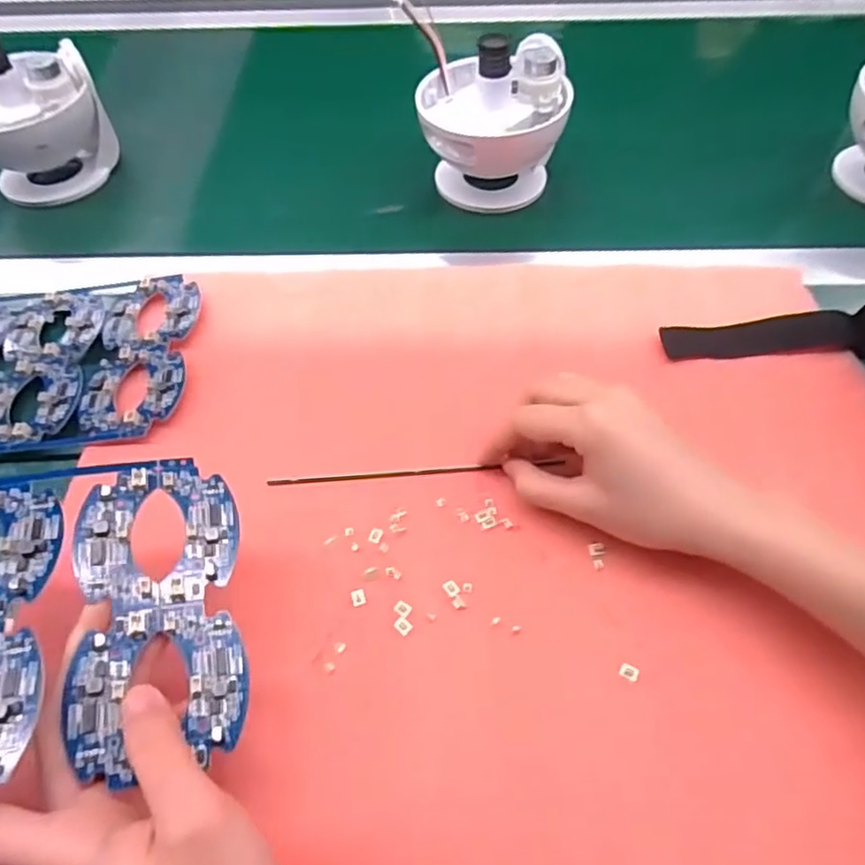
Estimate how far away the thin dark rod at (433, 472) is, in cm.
37.2
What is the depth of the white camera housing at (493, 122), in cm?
51.8
